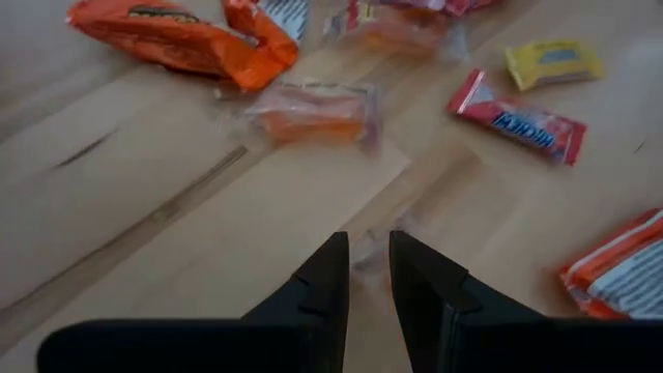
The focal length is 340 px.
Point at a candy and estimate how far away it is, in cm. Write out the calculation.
Location: (553, 134)
Opposite edges: (460, 88), (580, 146)
Apparent span = √((580 - 460)² + (146 - 88)²) = 133 px
Actual span ≈ 6.1 cm
Distance = focal length · actual span / apparent span = 340 · 6.1 / 133 = 15.6 cm
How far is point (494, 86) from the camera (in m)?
0.166
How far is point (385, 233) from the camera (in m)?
0.135
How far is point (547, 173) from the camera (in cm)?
15.4
